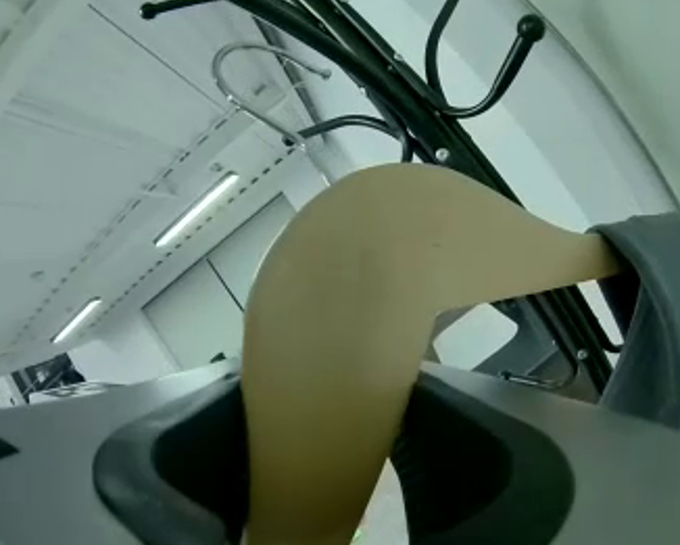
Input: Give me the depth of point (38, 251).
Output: About 2233 mm.
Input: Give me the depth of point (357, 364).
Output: About 94 mm.
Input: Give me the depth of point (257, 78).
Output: About 2259 mm.
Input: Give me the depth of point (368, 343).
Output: About 93 mm.
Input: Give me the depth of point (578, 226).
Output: About 489 mm.
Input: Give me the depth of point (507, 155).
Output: About 534 mm.
